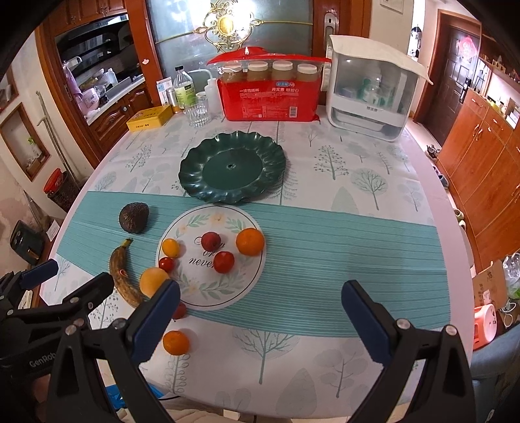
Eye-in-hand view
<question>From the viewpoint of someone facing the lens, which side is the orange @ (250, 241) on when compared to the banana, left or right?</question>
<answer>left</answer>
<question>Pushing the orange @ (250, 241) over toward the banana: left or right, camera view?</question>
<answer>left</answer>
